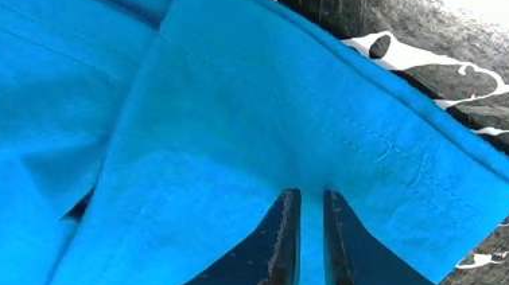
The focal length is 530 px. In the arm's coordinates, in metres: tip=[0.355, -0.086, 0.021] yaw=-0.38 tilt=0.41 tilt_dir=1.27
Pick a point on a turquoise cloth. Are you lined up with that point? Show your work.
Turquoise cloth: pixel (284, 117)
Where the gripper would land: (311, 189)
Gap right in the image ≈ -0.007 m
Gap up in the image ≈ 0.023 m
Image right, in the arm's axes = (cos(yaw), sin(yaw)) = (cos(-0.38), sin(-0.38)) = (0.929, -0.371)
Image up, in the arm's axes = (-sin(yaw), cos(yaw)) = (0.371, 0.929)
Move = gap right × image right + gap up × image up = -0.007 × (0.929, -0.371) + 0.023 × (0.371, 0.929) = (0.002, 0.024) m
Target = tip + move = (0.355, -0.086) + (0.002, 0.024) = (0.357, -0.062) m
Distance to move = √(0.002² + 0.024²) = 0.024 m
Lined up (within 0.02 m)? 0.024 ≥ 0.02, so no
